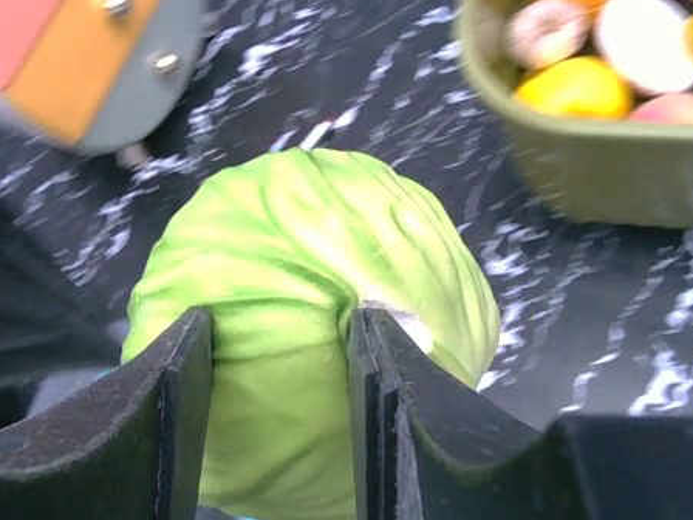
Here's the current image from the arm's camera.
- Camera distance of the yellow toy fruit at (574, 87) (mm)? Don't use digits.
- four hundred sixteen millimetres
